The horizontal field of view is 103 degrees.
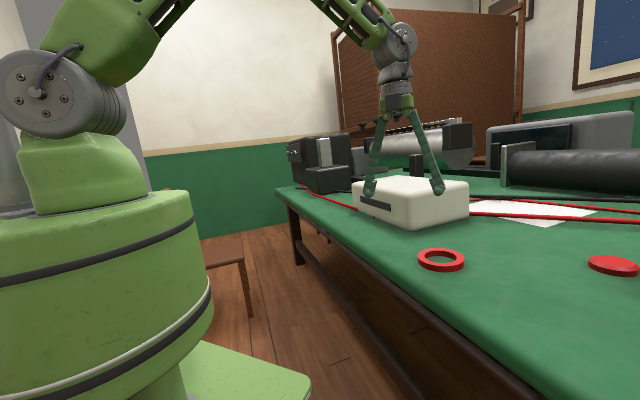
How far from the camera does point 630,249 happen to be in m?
0.598

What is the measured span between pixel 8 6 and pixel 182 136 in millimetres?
2191

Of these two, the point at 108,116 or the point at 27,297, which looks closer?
the point at 27,297

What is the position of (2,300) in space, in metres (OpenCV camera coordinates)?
(-0.357, 0.113, 0.288)

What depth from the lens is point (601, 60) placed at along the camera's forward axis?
3.086 meters

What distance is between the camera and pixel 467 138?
144.1cm

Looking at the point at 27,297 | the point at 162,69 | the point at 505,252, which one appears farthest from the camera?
the point at 162,69

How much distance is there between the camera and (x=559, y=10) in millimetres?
3424

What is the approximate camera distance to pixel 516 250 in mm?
658

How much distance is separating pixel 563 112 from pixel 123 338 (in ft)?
16.661

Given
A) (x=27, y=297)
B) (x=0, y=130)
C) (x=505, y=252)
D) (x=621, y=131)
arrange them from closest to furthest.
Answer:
(x=27, y=297) < (x=0, y=130) < (x=505, y=252) < (x=621, y=131)

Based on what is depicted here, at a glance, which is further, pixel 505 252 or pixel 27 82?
pixel 505 252

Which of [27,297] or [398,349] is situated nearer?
[27,297]

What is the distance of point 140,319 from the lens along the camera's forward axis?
0.365 m

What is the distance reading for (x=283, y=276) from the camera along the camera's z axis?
2266mm

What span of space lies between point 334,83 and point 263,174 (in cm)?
176.1

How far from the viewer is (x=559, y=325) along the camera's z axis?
402 millimetres

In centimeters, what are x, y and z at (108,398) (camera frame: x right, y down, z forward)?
(-28.4, 26.7, 34.4)

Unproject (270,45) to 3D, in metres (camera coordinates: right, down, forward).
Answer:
(-0.684, -2.136, 3.543)

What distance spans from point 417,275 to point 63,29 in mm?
769

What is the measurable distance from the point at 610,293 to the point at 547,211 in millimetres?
545

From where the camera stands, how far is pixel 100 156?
0.401 metres

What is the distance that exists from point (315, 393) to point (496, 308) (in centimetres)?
101.9
